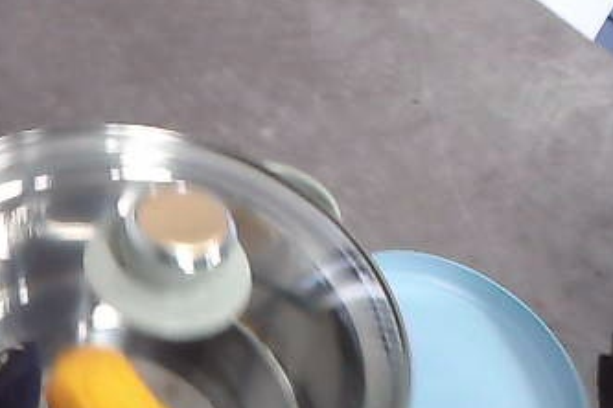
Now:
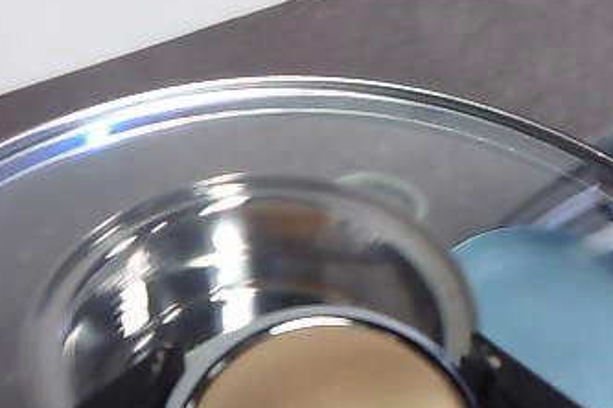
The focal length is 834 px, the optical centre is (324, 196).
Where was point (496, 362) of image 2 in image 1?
on the gripper
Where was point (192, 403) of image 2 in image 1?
moved
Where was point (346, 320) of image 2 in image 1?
moved
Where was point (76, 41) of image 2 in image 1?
out of view
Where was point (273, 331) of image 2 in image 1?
moved
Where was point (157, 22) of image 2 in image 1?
out of view
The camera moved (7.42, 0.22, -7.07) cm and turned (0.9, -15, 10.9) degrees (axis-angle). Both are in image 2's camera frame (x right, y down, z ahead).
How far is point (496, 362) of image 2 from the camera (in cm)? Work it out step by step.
Same point in image 1: it moves with the camera, so can't triangulate
Depth by eye ≈ 11.9 cm
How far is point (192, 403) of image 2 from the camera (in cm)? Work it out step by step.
Same point in image 1: it moved, so can't triangulate
Depth by eye ≈ 10.3 cm
